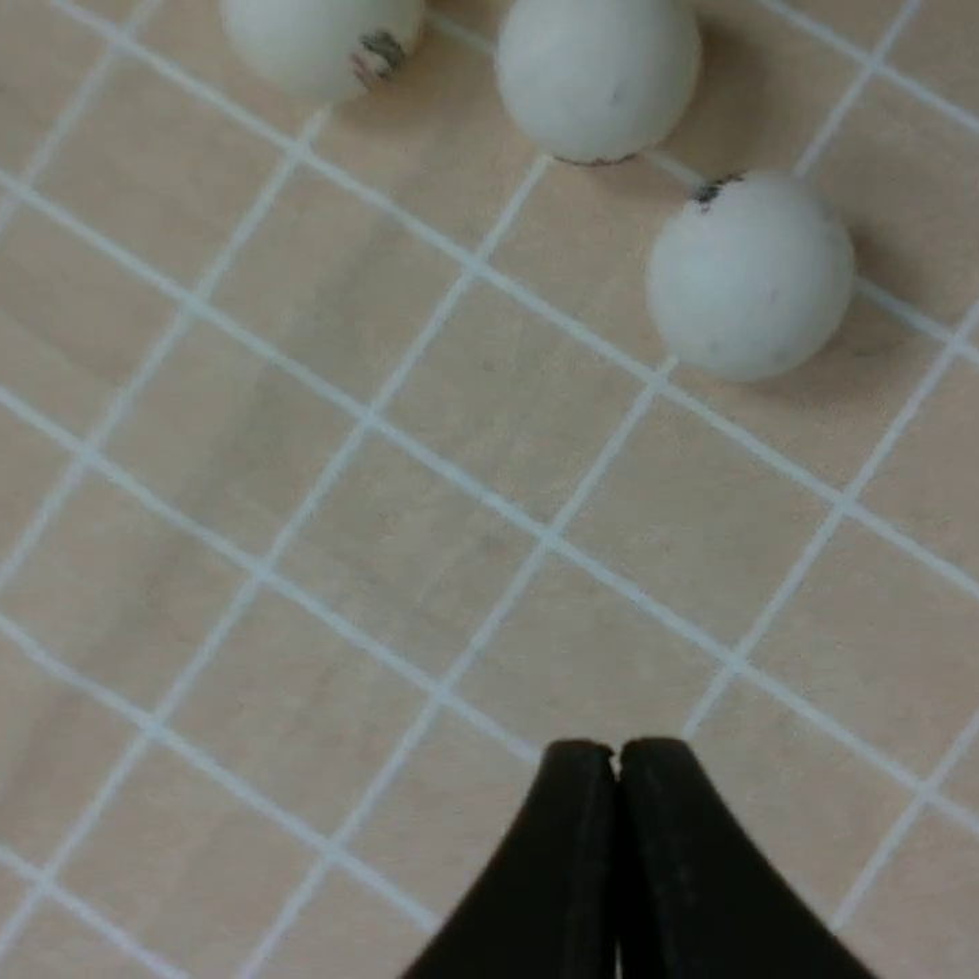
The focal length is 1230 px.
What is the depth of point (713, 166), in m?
0.26
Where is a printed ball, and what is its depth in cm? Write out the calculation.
Pixel: (752, 249)
Opposite edges: (676, 353), (825, 204)
Size in the image = √((825 − 676)² + (353 − 204)²) = 211 px
Real size ≈ 3.9 cm
Depth = focal length × real size ÷ size in the image = 1230 × 3.9 ÷ 211 = 22.7 cm
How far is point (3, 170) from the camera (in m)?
0.28
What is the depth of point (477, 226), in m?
0.27
